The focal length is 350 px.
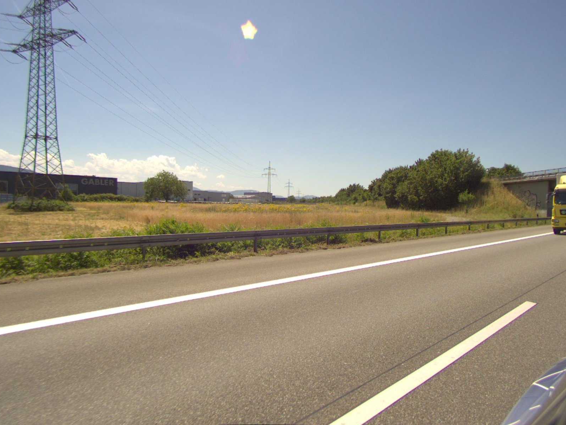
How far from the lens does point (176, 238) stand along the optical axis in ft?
32.6

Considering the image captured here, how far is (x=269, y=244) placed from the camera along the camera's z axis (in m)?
14.7

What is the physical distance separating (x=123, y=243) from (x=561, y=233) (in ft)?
82.8

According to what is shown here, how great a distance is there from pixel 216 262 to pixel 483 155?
70.8 meters

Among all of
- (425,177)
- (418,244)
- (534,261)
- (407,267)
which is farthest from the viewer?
(425,177)

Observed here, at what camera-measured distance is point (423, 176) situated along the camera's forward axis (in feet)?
217

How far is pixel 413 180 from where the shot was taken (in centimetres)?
6965

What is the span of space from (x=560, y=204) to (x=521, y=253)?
15.4 meters

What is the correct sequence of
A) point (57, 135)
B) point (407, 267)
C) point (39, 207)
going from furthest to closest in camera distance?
1. point (57, 135)
2. point (39, 207)
3. point (407, 267)

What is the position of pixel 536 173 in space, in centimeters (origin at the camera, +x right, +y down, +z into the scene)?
(4111, -605, 5965)

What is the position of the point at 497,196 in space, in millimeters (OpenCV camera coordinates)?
(37507, -2677, 63880)

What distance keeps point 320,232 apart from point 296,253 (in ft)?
9.27

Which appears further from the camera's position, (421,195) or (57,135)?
(421,195)

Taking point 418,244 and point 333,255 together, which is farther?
point 418,244

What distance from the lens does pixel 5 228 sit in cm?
1691

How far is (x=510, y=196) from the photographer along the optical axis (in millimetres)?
62428

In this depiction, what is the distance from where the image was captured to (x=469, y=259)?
1050cm

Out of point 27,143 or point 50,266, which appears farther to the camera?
point 27,143

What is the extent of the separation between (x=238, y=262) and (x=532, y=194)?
67156 mm

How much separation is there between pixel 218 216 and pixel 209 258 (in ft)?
35.4

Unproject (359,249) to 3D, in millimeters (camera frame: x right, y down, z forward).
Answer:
(2786, 1298, 13081)

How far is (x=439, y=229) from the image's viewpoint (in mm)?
22894

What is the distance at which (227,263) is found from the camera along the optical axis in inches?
370
